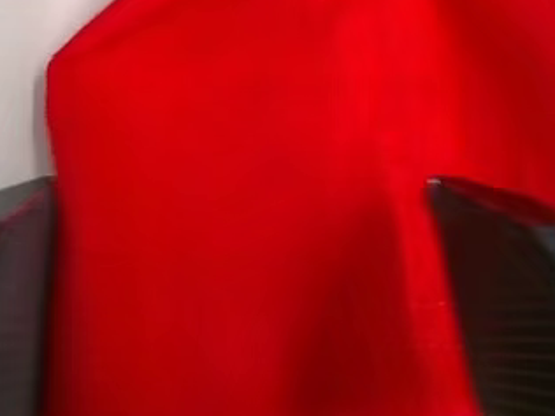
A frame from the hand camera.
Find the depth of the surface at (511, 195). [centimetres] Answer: About 9.0 cm.
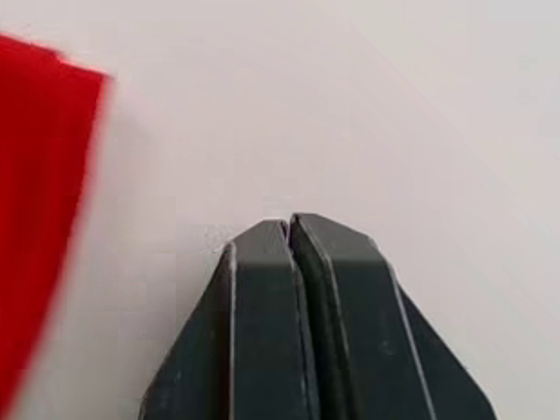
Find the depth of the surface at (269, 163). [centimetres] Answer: About 11.5 cm.
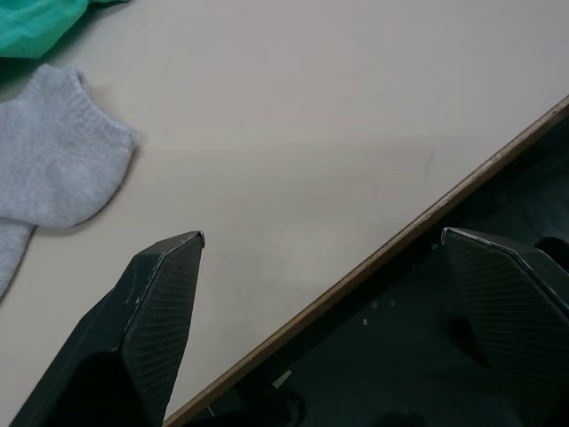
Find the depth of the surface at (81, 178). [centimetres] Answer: About 18.0 cm.
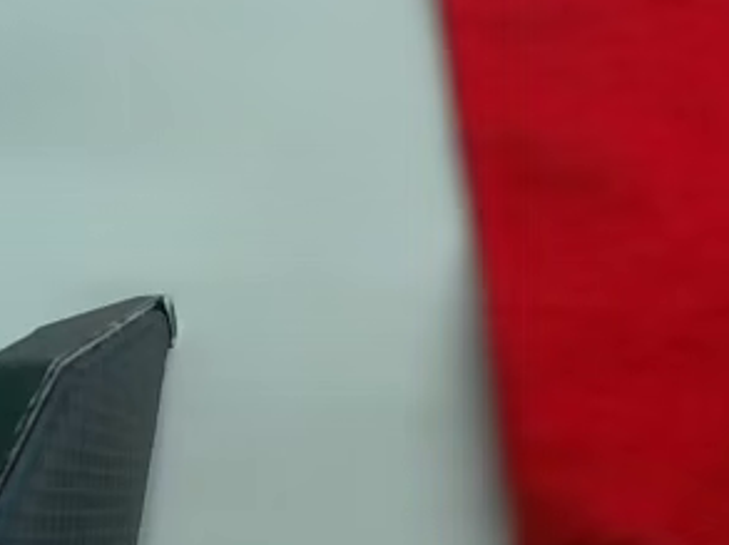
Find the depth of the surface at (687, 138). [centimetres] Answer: About 10.9 cm.
